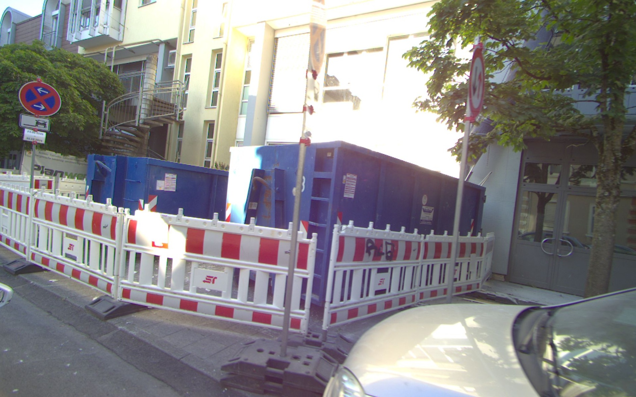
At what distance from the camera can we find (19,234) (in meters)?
4.87

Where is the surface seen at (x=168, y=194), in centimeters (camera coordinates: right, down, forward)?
(-260, -22, 564)

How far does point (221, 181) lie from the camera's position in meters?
6.51

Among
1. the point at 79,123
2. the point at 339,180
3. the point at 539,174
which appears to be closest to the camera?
the point at 339,180

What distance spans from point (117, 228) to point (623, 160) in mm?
6080

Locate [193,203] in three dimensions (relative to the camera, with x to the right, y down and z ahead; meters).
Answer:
(-2.33, -0.07, 6.06)

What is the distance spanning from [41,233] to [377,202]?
4619mm

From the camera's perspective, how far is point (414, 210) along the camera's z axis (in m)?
5.25

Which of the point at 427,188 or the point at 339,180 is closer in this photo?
the point at 339,180

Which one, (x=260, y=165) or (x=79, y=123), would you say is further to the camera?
(x=79, y=123)

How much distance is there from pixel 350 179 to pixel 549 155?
6440 millimetres

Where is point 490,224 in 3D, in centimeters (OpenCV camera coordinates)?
(432, 43, 826)

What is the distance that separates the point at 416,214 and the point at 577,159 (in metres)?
5.09

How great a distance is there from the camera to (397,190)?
16.1 ft

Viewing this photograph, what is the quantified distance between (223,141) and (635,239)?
12.9m

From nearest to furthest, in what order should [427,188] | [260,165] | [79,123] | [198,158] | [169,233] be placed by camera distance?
[169,233], [260,165], [427,188], [79,123], [198,158]

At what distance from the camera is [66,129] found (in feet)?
34.9

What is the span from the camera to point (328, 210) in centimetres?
407

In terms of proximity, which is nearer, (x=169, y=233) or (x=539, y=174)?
(x=169, y=233)

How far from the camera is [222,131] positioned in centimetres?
1323

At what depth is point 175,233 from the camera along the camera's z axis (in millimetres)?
3388

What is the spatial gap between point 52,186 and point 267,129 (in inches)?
282

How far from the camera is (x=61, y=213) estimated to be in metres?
4.17
